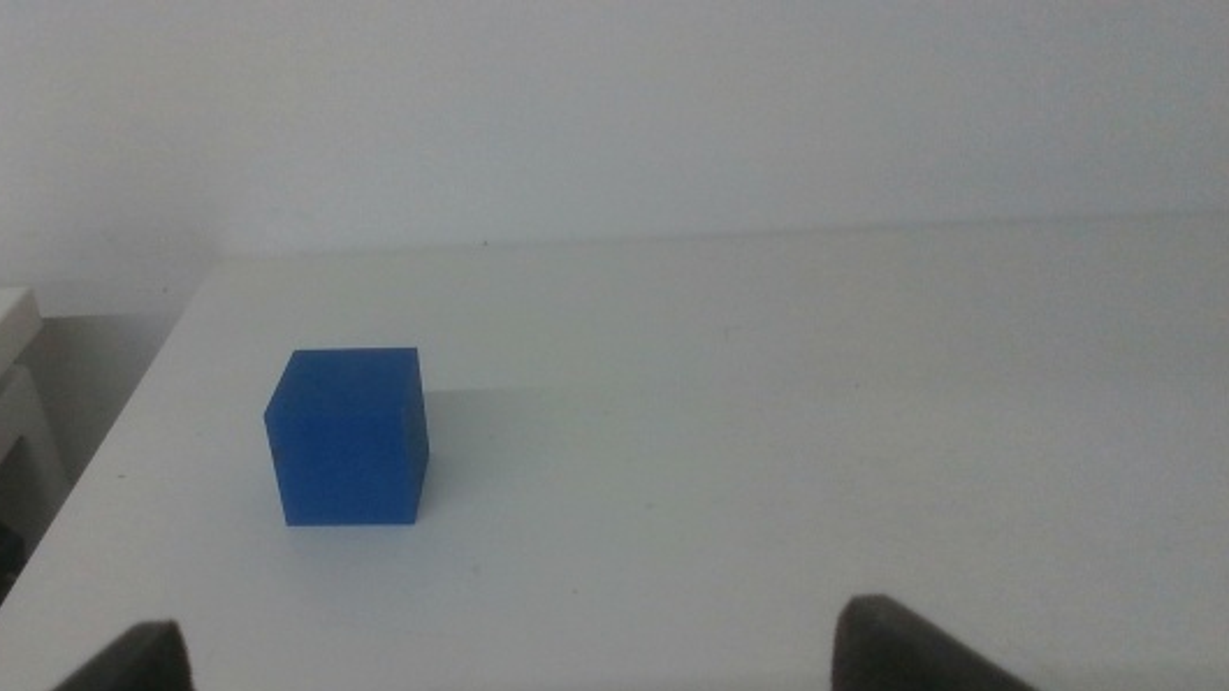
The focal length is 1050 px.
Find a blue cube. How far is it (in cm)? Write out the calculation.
Location: (346, 416)
Opposite edges: (344, 351), (349, 523)
Size in the image = sqrt((349 - 344)^2 + (523 - 351)^2) = 172 px
True size ≈ 6.5 cm
Depth = focal length * true size / size in the image = 1050 * 6.5 / 172 = 39.7 cm
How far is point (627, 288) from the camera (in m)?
0.571
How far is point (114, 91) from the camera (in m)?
0.593
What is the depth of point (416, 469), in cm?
39.2
